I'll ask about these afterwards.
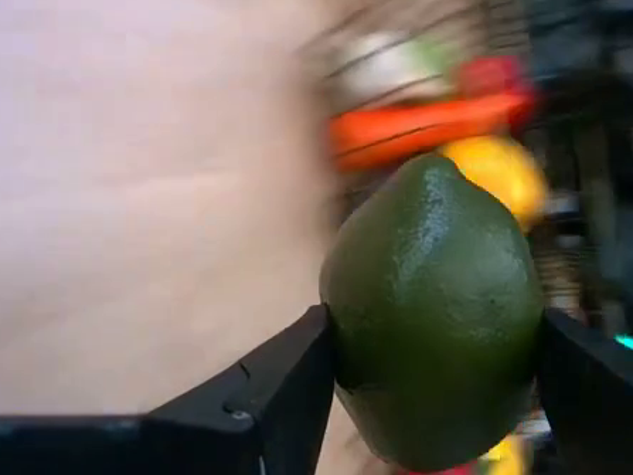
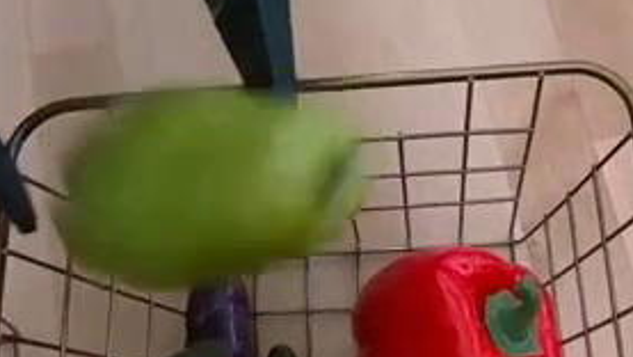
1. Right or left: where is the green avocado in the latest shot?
Left.
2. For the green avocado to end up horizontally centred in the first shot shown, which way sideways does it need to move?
Left.
